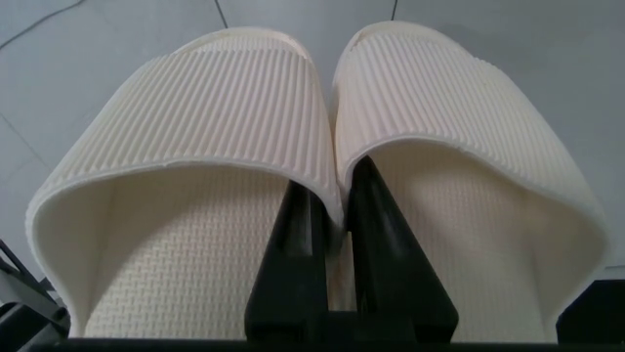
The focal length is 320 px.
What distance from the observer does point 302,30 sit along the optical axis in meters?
0.476

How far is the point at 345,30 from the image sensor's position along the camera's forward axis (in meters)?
0.446

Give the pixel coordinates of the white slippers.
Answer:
(195, 147)

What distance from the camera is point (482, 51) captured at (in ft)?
1.258
